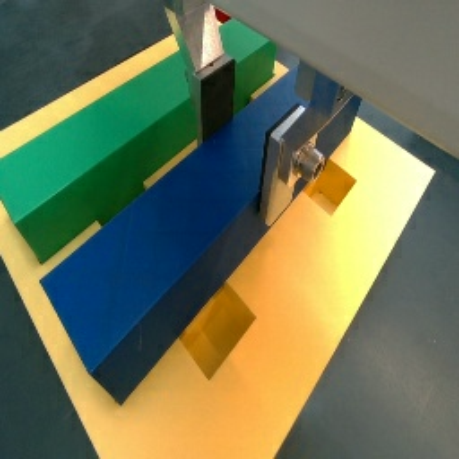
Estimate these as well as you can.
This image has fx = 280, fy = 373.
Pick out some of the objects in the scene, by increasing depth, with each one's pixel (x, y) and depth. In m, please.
yellow board: [291, 302], 0.146 m
green rectangular block: [88, 167], 0.146 m
yellow board: [47, 117], 0.205 m

